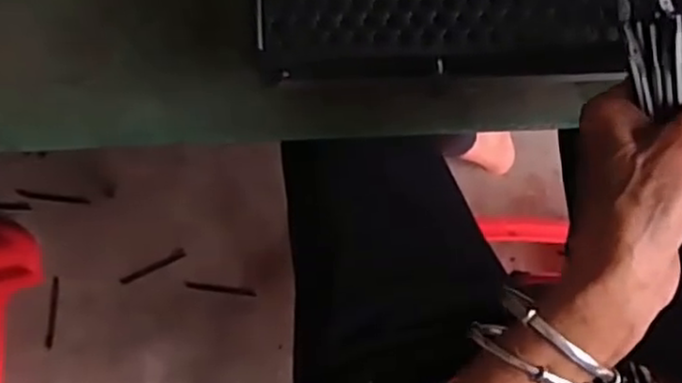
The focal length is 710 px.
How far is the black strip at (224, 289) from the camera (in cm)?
104.5
